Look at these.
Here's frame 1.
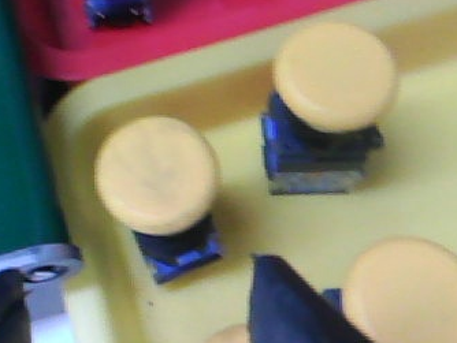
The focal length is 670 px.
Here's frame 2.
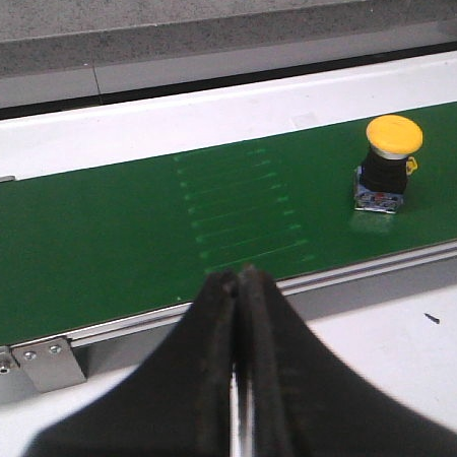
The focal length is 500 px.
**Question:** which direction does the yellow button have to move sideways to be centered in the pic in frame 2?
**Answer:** left

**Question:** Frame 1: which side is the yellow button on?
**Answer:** right

